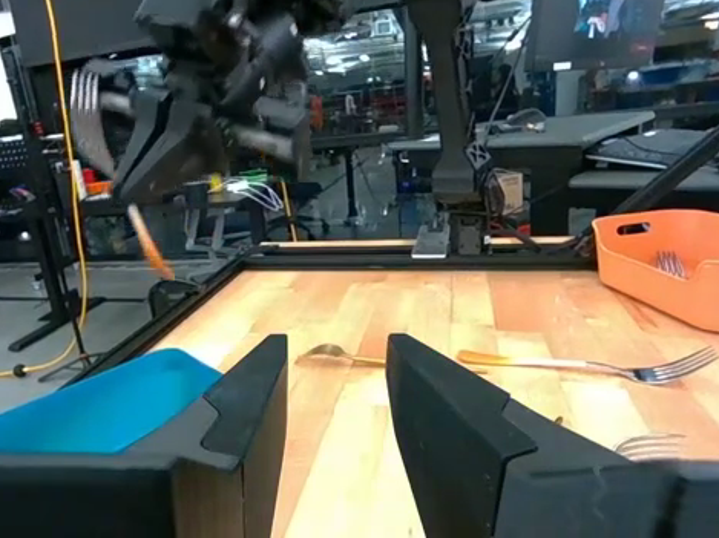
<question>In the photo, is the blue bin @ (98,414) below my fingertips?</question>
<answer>yes</answer>
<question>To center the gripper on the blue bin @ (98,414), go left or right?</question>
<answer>left</answer>
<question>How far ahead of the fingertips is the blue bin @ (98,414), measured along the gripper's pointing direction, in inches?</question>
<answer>10.0</answer>
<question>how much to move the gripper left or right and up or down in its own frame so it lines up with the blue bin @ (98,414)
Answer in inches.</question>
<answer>6.8 left, 8.1 down</answer>
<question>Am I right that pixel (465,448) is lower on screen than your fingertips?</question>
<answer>yes</answer>
